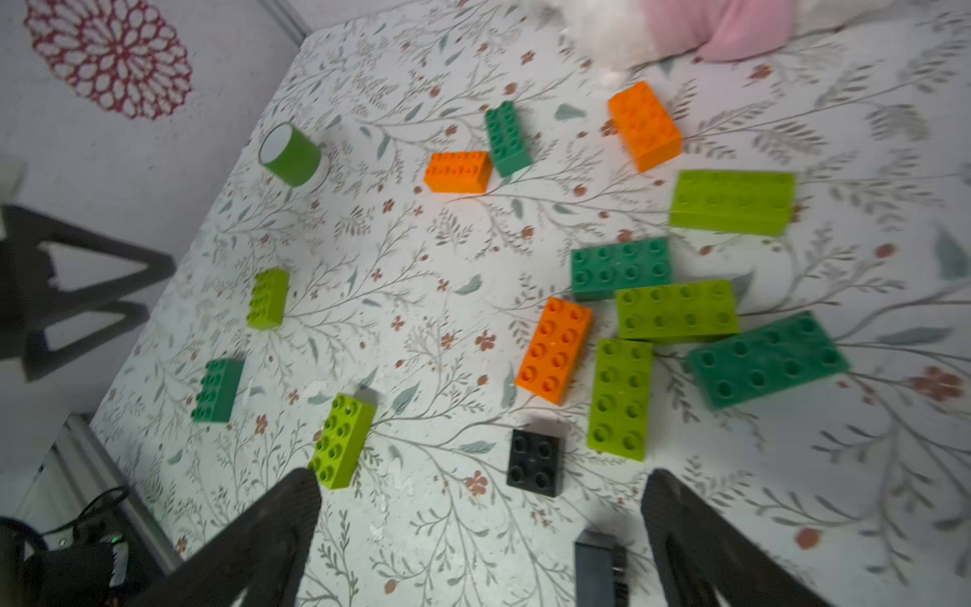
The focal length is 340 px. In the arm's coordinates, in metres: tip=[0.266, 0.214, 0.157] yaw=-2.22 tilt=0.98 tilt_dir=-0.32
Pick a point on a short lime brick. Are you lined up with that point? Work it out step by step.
Short lime brick: pixel (675, 312)
Going straight down, the gripper lands at: (583, 479)
Offset right in the picture ≈ 0.070 m
Offset up in the picture ≈ 0.085 m
Picture right, in the arm's axes = (cos(yaw), sin(yaw)) = (cos(-2.22), sin(-2.22)) = (-0.605, -0.797)
Picture up, in the arm's axes = (-sin(yaw), cos(yaw)) = (0.797, -0.605)
Move = offset right × picture right + offset up × picture up = 0.070 × (-0.605, -0.797) + 0.085 × (0.797, -0.605) = (0.025, -0.107) m
New position = tip + move = (0.266, 0.214) + (0.025, -0.107) = (0.291, 0.107) m
Length of the move = √(0.025² + (-0.107)²) = 0.110 m
Lined up (within 0.02 m)? 0.110 ≥ 0.02, so no
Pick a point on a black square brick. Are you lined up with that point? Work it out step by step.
Black square brick: pixel (534, 449)
Going straight down, the gripper lands at: (583, 479)
Offset right in the picture ≈ -0.025 m
Offset up in the picture ≈ 0.015 m
Picture right, in the arm's axes = (cos(yaw), sin(yaw)) = (cos(-2.22), sin(-2.22)) = (-0.605, -0.797)
Picture up, in the arm's axes = (-sin(yaw), cos(yaw)) = (0.797, -0.605)
Move = offset right × picture right + offset up × picture up = -0.025 × (-0.605, -0.797) + 0.015 × (0.797, -0.605) = (0.027, 0.011) m
New position = tip + move = (0.266, 0.214) + (0.027, 0.011) = (0.293, 0.225) m
Length of the move = √(0.027² + 0.011²) = 0.029 m
Lined up (within 0.02 m)? 0.029 ≥ 0.02, so no
